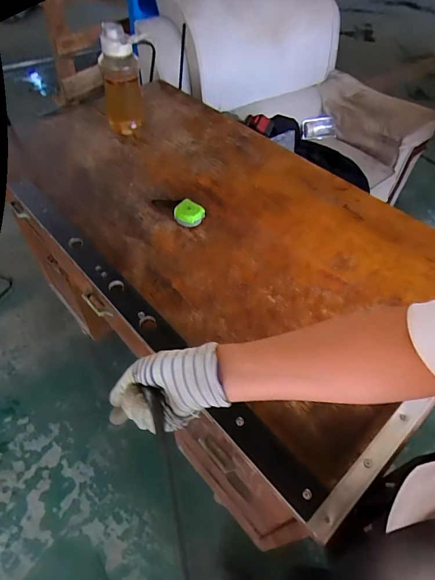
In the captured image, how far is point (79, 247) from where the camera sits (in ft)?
2.285

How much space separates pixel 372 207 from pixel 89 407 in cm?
112.6

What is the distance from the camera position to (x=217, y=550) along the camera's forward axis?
40.37 inches

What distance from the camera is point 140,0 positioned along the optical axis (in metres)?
1.279

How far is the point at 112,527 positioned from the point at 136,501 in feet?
0.300

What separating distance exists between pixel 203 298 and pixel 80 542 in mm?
902

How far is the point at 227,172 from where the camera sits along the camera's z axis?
89.9cm

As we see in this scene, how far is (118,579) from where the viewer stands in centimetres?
98.4

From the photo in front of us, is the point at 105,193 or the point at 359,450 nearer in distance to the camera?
the point at 359,450

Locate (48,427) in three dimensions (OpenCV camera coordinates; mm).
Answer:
(-588, 477, 1234)

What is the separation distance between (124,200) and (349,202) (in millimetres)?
520

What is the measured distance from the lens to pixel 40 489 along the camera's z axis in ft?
3.608

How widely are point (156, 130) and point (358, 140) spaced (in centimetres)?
118.0

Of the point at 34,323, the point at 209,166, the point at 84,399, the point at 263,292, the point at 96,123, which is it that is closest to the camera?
the point at 263,292

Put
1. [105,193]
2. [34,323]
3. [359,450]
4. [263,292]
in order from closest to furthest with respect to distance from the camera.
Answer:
[359,450] < [263,292] < [105,193] < [34,323]

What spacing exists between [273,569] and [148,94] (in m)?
1.435

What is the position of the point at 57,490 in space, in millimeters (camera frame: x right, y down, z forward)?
(-498, 624, 1102)

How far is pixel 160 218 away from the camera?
77.3cm

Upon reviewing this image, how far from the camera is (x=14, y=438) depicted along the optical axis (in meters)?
1.193

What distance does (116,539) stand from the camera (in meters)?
1.038

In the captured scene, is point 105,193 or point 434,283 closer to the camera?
point 434,283

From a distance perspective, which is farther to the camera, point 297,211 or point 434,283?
point 297,211

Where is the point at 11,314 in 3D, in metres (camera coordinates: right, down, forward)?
(-0.853, 0.102, 1.468)
